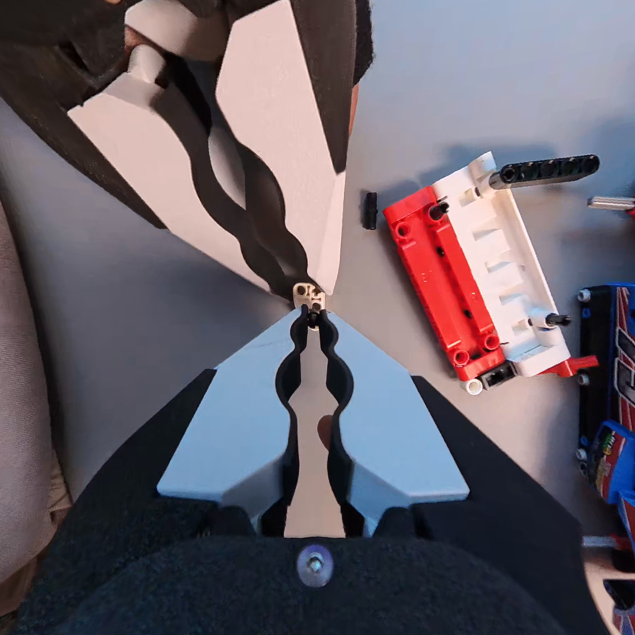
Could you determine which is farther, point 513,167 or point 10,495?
point 10,495

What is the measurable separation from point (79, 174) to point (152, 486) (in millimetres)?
181

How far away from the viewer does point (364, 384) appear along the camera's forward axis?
0.090 metres

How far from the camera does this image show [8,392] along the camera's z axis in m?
0.172

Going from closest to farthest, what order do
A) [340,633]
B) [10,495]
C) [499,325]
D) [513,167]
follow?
1. [340,633]
2. [513,167]
3. [499,325]
4. [10,495]

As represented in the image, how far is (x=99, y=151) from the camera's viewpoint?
0.099 metres

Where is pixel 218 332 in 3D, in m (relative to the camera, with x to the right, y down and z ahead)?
(-0.055, 0.010, 0.178)

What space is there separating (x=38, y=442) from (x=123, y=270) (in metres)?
0.115

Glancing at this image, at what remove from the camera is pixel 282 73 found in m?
0.084

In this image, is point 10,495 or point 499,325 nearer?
point 499,325

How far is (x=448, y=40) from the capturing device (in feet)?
0.470

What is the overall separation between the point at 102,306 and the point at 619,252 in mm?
261

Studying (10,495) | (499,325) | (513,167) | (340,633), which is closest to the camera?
(340,633)

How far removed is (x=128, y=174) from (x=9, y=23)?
0.118 ft

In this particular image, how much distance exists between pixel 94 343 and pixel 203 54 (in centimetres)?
16.1

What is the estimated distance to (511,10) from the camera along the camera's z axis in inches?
5.46

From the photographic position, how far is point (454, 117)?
0.147 m

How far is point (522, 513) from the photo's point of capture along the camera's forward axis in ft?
0.189

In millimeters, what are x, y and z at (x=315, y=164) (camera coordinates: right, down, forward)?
(-1, -45, 100)

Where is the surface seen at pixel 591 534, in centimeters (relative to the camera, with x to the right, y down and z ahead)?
(14.9, 11.9, 16.5)

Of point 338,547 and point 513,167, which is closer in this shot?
point 338,547

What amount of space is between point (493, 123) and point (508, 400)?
129 mm

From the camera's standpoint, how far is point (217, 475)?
6.4 cm
